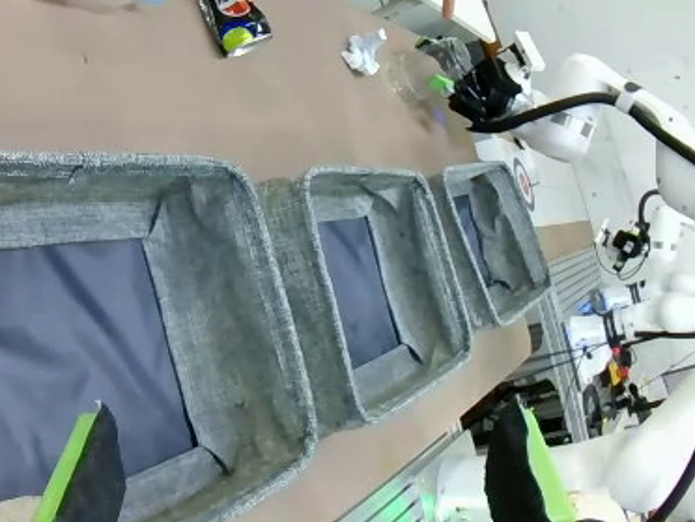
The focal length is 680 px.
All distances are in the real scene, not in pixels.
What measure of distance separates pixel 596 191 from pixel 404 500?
10.368 ft

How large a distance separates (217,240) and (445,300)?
1.200 feet

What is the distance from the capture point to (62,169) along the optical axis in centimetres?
34.2

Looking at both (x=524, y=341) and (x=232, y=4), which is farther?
(x=524, y=341)

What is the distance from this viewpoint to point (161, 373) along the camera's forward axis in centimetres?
46.7

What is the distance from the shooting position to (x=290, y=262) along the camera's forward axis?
54.6 centimetres

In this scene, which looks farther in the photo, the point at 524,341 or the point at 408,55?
the point at 524,341

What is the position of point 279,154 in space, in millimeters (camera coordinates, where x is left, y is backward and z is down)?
(68, -680, -108)

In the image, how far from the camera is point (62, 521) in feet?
0.330

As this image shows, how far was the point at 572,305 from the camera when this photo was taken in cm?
231.8

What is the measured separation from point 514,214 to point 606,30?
308.1 centimetres

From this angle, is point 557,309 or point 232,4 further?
point 557,309

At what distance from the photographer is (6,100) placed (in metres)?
0.413

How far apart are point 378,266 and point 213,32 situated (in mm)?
322

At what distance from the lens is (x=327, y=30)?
0.851 meters

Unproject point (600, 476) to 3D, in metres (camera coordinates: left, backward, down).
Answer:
(-0.382, -0.931, 0.317)

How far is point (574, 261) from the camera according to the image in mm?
2552

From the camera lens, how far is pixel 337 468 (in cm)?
62.6

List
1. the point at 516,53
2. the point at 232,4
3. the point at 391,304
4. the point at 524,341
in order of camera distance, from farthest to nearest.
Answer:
the point at 524,341 → the point at 516,53 → the point at 391,304 → the point at 232,4

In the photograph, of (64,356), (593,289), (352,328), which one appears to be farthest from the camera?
(593,289)

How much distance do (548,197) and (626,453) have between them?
65.42 inches

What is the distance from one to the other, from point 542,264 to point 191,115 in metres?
0.703

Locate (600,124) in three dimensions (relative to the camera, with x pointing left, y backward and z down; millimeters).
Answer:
(-1476, -3690, -771)
